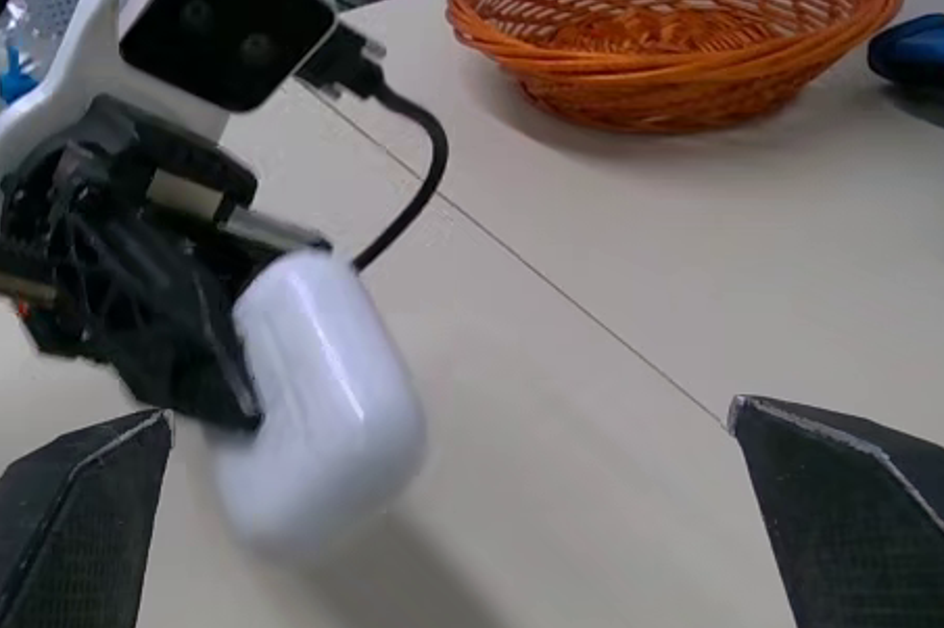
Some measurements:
Q1. teleop here, will the case fit between the pads at 0.02 metres open? (yes/no)
A1. No.

